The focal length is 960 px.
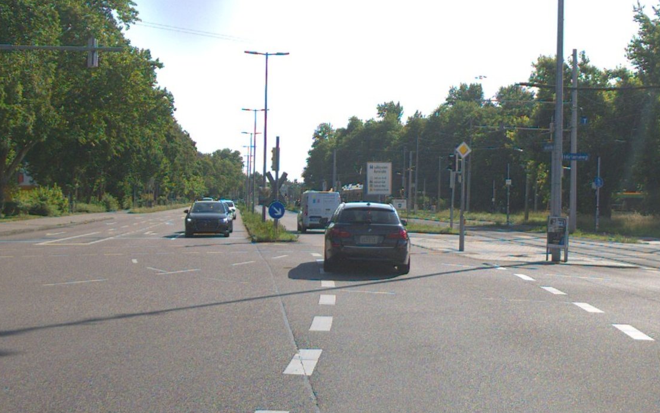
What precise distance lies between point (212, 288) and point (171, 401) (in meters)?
9.93

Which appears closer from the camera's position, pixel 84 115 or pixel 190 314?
pixel 190 314

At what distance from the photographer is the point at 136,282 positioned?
18.4m

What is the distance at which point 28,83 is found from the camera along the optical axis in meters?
53.5

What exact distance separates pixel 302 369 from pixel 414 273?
1290 centimetres

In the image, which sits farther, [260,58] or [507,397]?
[260,58]

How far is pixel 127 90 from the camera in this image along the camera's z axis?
6965 cm

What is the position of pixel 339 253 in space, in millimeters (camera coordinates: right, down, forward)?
(190, 915, 19571)

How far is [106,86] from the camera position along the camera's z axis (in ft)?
242

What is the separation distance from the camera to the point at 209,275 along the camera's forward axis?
66.4 feet

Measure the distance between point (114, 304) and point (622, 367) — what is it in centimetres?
797

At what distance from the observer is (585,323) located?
1292 centimetres

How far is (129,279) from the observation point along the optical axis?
19.1 m

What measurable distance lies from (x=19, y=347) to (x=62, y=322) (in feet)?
6.69

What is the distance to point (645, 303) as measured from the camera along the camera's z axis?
1643 cm

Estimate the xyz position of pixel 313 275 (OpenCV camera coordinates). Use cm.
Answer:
(-35, 139, 2048)

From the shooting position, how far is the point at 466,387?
830cm

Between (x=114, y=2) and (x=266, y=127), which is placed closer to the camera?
(x=266, y=127)

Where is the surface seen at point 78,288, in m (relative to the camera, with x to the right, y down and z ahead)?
(-4.44, 1.38, 17.23)

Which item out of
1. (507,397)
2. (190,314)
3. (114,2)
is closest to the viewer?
(507,397)

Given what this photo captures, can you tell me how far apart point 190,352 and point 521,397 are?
12.0ft

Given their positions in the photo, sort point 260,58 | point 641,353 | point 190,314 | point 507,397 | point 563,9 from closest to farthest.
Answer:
1. point 507,397
2. point 641,353
3. point 190,314
4. point 563,9
5. point 260,58

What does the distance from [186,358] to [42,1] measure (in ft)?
125
